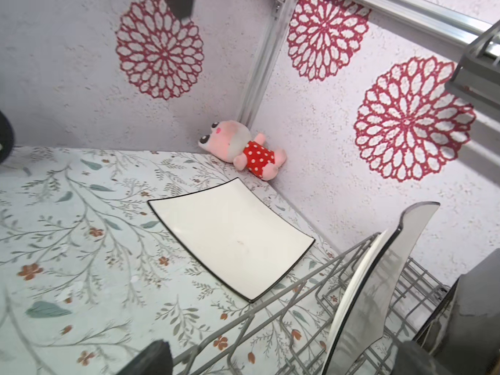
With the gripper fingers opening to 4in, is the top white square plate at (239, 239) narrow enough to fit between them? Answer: no
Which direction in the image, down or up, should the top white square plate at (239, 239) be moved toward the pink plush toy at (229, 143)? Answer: up
